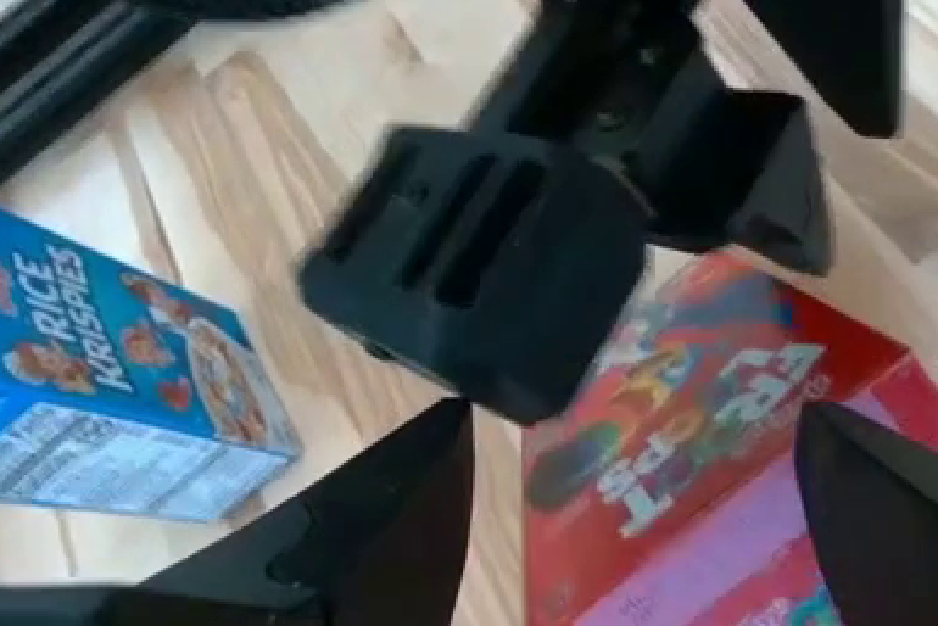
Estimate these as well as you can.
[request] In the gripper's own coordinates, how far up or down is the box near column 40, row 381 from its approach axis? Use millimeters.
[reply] 32 mm down
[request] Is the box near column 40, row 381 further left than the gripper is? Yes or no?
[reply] yes
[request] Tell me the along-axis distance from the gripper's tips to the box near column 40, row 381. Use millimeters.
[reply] around 81 mm
